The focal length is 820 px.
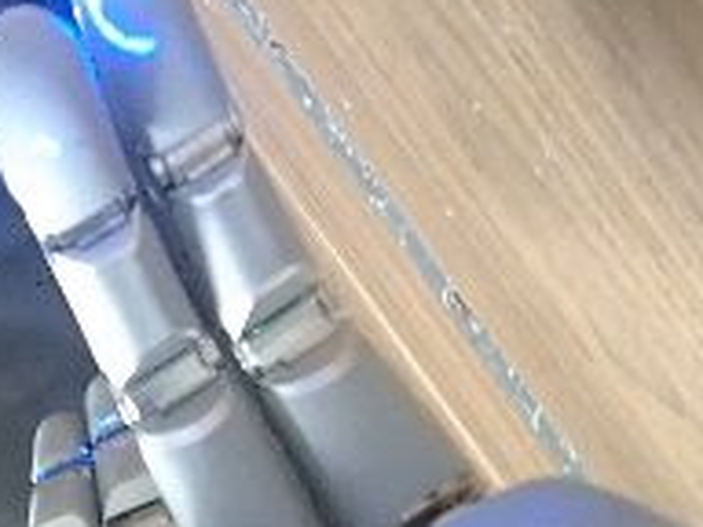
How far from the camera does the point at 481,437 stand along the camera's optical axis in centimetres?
40.8

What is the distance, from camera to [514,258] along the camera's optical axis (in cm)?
26.7

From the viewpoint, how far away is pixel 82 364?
52.6 centimetres

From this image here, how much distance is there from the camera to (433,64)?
0.238 meters

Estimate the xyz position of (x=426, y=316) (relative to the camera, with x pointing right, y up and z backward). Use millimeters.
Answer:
(28, -22, -363)

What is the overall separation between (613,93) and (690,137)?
0.69 inches

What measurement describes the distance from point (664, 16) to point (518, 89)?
49mm

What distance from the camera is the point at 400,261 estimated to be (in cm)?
34.8

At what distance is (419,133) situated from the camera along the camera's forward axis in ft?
0.880

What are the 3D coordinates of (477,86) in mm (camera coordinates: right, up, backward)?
(27, 38, -227)

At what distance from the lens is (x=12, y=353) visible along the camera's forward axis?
0.513 meters

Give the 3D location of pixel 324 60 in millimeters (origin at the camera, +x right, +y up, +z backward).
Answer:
(-12, 60, -291)

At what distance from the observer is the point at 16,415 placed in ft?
1.663

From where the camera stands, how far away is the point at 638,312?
0.762 feet
